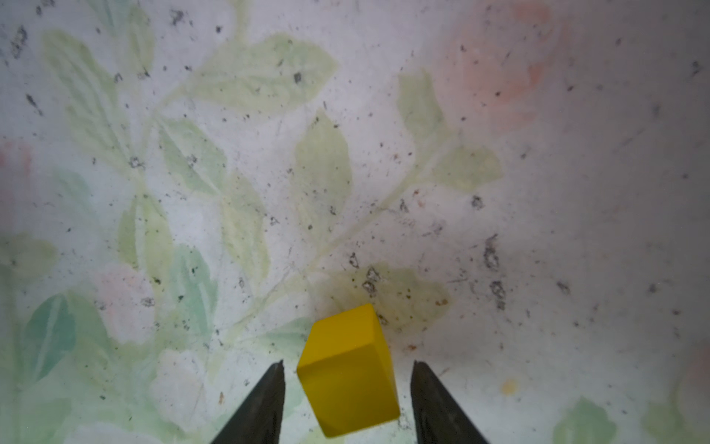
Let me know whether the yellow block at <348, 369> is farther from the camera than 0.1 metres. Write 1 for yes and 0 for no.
0
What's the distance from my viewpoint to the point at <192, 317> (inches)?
4.7 inches, roughly.
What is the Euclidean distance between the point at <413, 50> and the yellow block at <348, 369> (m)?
~0.112 metres
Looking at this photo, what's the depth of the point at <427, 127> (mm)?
98 millimetres.
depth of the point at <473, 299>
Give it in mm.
Close to 109 millimetres.
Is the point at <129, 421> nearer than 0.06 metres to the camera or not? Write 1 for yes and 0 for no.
0
